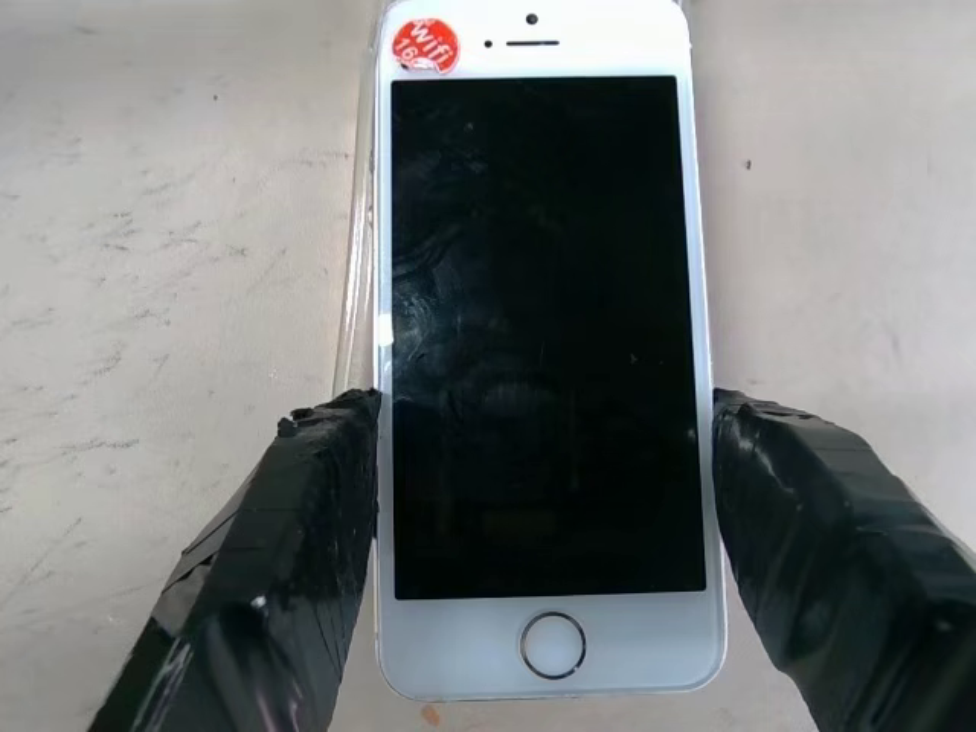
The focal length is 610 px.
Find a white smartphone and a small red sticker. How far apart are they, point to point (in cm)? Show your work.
White smartphone: pixel (551, 555), depth: about 9.3 cm
Small red sticker: pixel (424, 44), depth: about 10.4 cm
Offset in the image plane: about 8.7 cm
Depth offset = 10.4 - 9.3 = 1.1 cm
Distance = sqrt(offset in the image plane^2 + depth offset^2) = sqrt(8.7^2 + 1.1^2) = 8.8 cm
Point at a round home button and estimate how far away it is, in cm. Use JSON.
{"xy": [554, 639], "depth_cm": 9.2}
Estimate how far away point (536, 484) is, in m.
0.094
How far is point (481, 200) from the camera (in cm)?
10.1
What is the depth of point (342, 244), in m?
0.111
